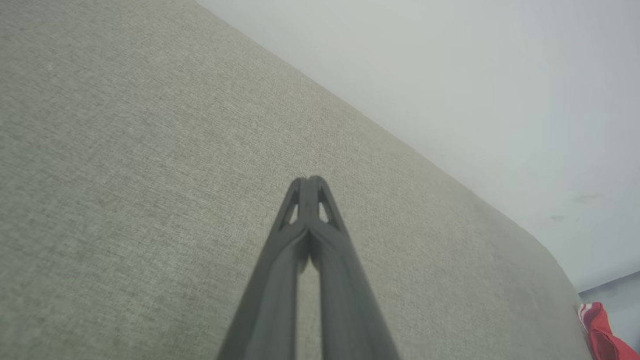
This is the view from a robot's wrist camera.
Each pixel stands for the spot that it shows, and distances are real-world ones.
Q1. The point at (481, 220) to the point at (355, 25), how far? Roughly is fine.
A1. Roughly 41 centimeters

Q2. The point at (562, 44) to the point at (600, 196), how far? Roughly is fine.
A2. Roughly 50 centimeters

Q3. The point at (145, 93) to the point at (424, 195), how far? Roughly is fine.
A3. Roughly 33 centimeters

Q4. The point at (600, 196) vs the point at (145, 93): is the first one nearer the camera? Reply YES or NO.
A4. NO

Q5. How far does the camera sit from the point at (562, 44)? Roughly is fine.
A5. Roughly 52 centimeters

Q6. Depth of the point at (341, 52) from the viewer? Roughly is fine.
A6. Roughly 56 centimeters

